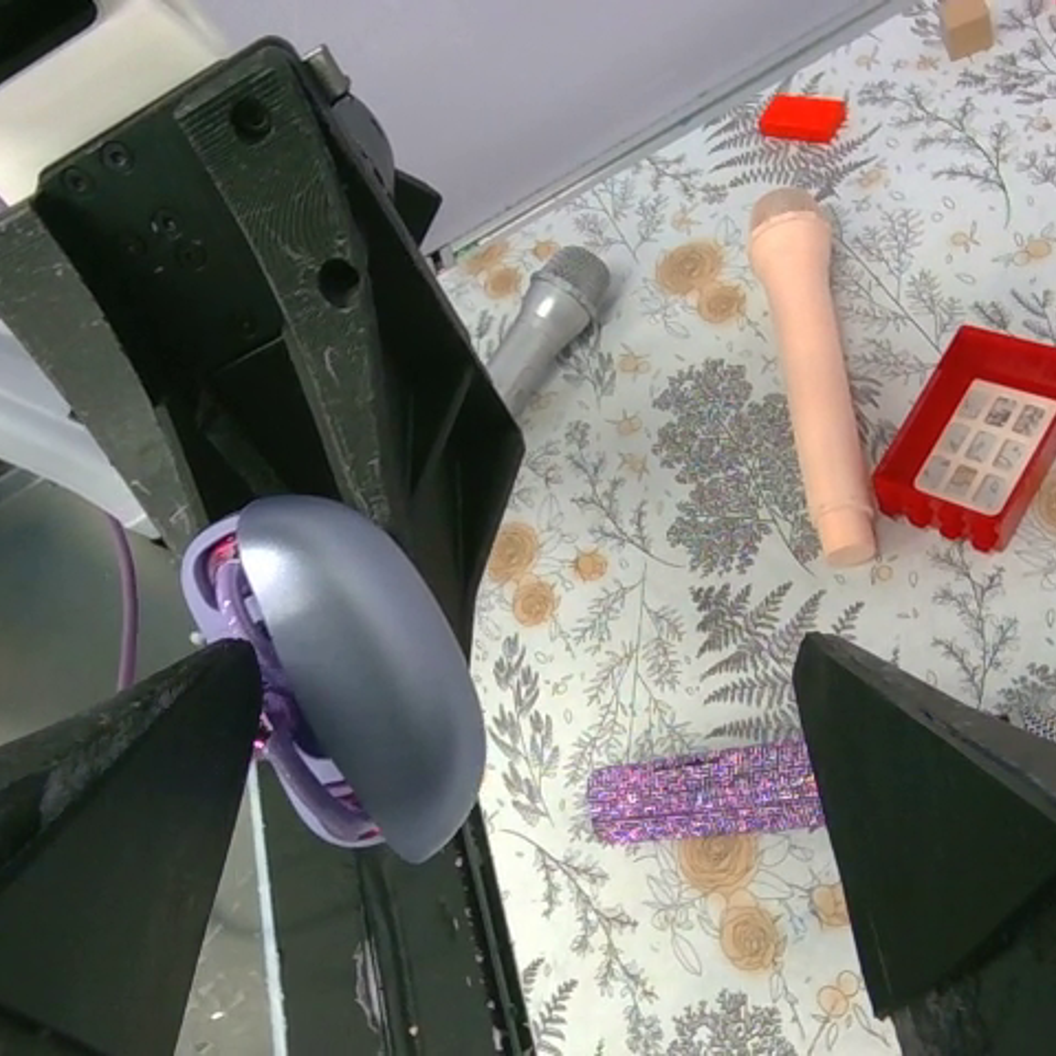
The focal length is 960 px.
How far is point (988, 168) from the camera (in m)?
0.553
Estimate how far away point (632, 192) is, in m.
0.672
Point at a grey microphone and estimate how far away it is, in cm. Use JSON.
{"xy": [566, 291], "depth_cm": 60.3}
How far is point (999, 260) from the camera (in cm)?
52.3
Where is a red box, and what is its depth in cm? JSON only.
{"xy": [999, 405], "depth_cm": 48.4}
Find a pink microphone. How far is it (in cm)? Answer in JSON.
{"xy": [793, 236], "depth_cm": 53.6}
